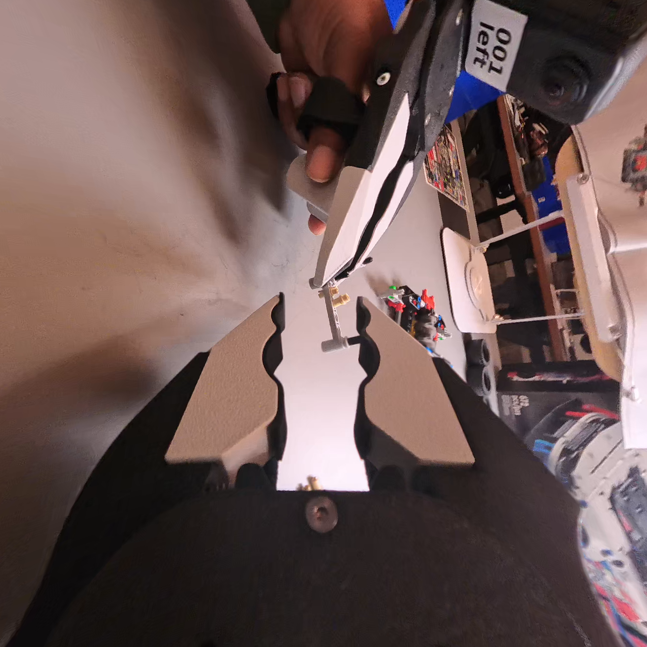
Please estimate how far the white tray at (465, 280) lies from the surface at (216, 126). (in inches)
16.6
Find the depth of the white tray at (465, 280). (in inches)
18.0
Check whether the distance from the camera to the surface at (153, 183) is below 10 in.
Yes.
